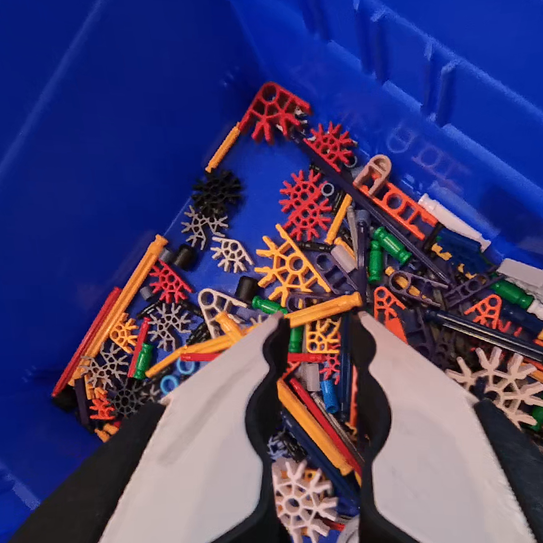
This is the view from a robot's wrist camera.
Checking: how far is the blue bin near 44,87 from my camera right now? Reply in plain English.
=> From where the picture was taken, the blue bin near 44,87 is about 151 millimetres away.
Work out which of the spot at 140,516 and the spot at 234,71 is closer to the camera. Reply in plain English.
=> For the spot at 140,516 versus the spot at 234,71, closer to the camera is the spot at 140,516.
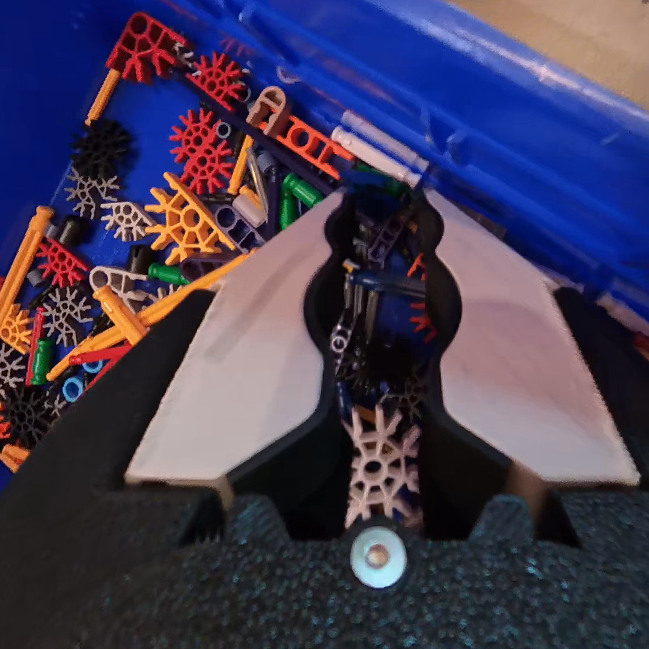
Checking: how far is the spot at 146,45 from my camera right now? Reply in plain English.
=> From where the picture was taken, the spot at 146,45 is about 167 millimetres away.
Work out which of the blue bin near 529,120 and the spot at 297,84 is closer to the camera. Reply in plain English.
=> For the blue bin near 529,120 versus the spot at 297,84, closer to the camera is the blue bin near 529,120.
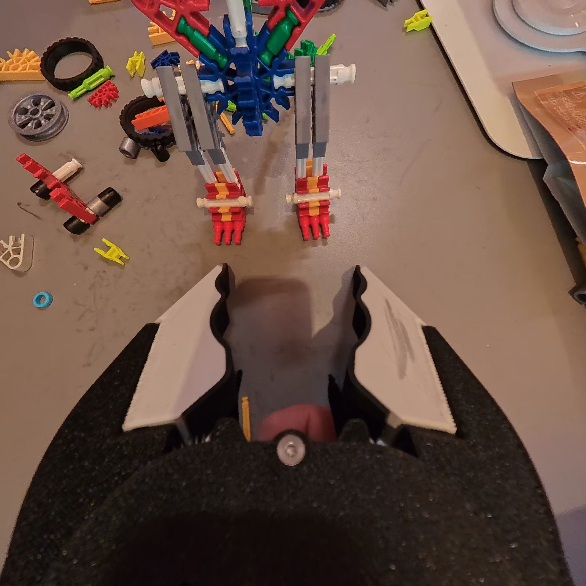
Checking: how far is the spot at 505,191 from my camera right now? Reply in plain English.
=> From where the picture was taken, the spot at 505,191 is about 160 millimetres away.
